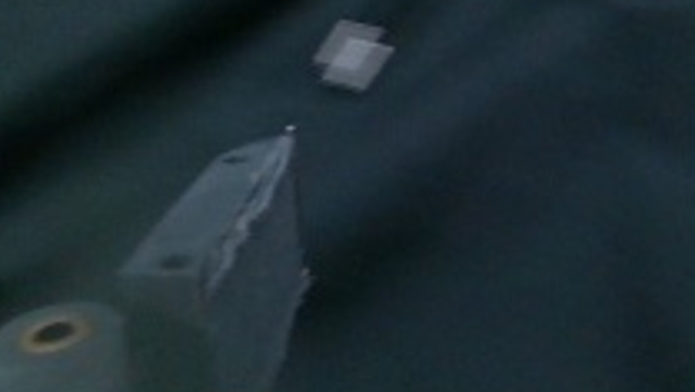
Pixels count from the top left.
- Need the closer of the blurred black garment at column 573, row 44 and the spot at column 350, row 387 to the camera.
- the spot at column 350, row 387
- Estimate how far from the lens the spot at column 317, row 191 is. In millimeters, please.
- 214mm
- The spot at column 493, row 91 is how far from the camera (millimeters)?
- 223mm
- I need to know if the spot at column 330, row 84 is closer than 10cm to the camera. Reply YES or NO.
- NO
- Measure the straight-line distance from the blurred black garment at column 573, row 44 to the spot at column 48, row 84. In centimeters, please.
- 17.5cm
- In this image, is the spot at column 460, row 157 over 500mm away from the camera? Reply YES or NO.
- NO
